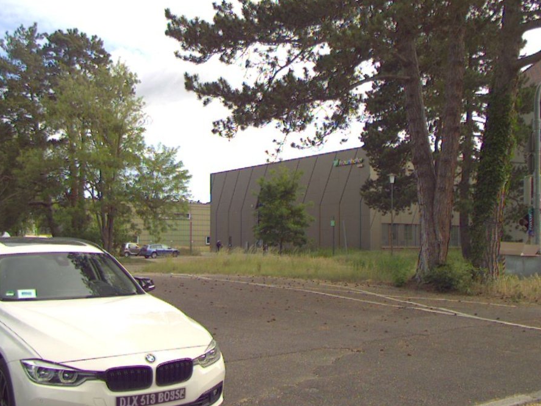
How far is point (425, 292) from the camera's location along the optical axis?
15.1 meters

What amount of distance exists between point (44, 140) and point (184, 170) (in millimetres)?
12459

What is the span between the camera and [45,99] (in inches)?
1752

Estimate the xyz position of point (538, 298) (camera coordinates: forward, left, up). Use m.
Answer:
(14.45, -6.04, -2.10)

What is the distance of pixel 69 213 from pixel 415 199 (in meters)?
30.8

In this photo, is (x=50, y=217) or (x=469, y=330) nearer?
(x=469, y=330)

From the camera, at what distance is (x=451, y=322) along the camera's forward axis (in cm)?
1053

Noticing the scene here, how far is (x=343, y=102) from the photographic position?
14684 millimetres

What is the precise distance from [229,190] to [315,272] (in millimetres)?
54433

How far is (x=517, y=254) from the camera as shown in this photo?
64.1 feet

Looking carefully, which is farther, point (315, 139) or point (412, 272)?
point (315, 139)

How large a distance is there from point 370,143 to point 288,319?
37051 millimetres

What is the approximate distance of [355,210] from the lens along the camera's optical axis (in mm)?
58017

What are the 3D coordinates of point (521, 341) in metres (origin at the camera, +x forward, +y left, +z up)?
(9.14, -3.59, -1.94)

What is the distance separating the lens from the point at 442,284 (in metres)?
16.5

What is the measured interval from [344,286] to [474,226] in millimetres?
4241

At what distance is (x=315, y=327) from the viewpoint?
9.48 m

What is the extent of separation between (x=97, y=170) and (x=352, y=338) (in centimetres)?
3667

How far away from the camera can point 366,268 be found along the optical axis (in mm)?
19382

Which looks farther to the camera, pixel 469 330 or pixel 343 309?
pixel 343 309

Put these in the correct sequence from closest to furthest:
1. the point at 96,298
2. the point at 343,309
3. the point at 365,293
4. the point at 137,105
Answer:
the point at 96,298 < the point at 343,309 < the point at 365,293 < the point at 137,105

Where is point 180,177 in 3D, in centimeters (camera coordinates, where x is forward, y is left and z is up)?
(4500, 689, 180)

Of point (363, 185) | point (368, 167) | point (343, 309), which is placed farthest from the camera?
point (368, 167)
